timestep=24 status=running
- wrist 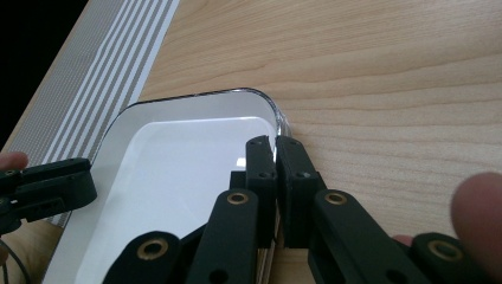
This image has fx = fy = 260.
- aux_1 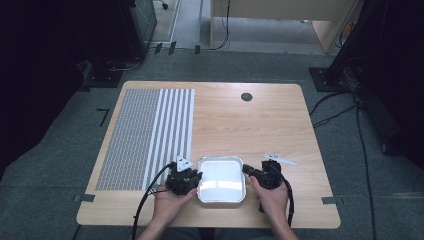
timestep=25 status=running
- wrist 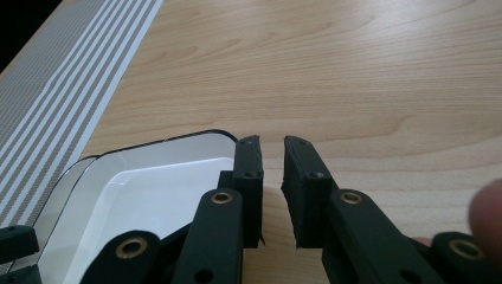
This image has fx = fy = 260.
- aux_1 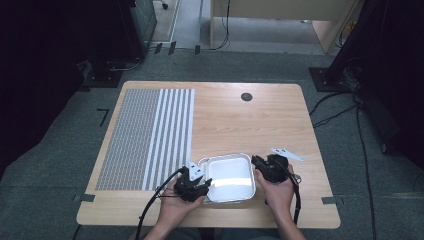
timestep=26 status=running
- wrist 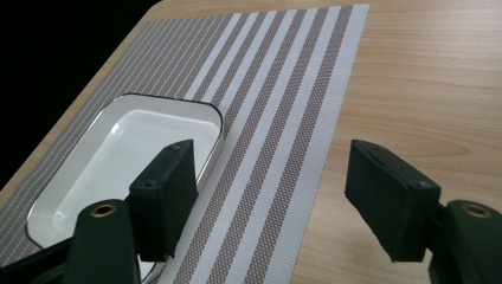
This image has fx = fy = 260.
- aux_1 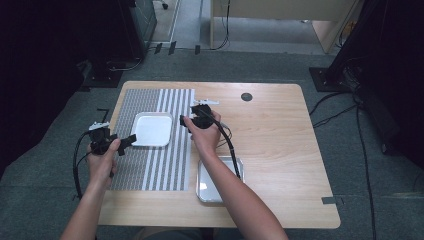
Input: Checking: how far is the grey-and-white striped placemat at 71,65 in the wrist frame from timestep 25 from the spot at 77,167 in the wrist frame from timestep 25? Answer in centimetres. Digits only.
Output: 23.2
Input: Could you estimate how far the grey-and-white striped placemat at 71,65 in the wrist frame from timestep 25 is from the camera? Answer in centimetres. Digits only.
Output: 35.7
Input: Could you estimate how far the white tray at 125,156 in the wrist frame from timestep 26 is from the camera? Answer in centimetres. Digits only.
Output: 24.1
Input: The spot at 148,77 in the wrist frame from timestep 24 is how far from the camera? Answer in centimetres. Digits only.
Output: 26.1
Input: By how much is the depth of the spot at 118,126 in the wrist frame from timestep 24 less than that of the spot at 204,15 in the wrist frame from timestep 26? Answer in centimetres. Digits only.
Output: 12.6
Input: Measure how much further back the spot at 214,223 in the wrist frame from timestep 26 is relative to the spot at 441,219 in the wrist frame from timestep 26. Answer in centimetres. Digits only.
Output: 11.1
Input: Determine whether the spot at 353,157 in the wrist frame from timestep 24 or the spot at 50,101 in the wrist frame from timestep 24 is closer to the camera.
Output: spot at 353,157 in the wrist frame from timestep 24
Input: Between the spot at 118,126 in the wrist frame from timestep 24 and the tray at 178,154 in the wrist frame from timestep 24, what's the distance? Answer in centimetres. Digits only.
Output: 6.1
